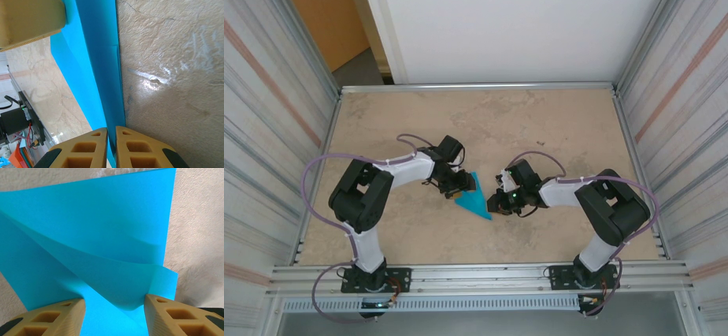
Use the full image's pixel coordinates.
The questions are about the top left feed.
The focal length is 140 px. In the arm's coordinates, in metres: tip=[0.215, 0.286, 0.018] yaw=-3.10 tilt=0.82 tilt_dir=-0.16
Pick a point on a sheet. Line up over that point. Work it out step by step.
Sheet: at (101, 63)
Spot straight below the gripper: (121, 127)
Offset right in the image ≈ -0.010 m
Offset up in the image ≈ 0.046 m
Image right, in the arm's axes = (cos(yaw), sin(yaw)) = (cos(-3.10), sin(-3.10)) = (-0.999, -0.042)
Image up, in the arm's axes = (-sin(yaw), cos(yaw)) = (0.042, -0.999)
Move = offset right × image right + offset up × image up = -0.010 × (-0.999, -0.042) + 0.046 × (0.042, -0.999) = (0.012, -0.046) m
Target = tip + move = (0.215, 0.286) + (0.012, -0.046) = (0.227, 0.240) m
Distance to move = √(0.012² + (-0.046)²) = 0.048 m
Lined up before the move (within 0.02 m)? 0.048 ≥ 0.02, so no
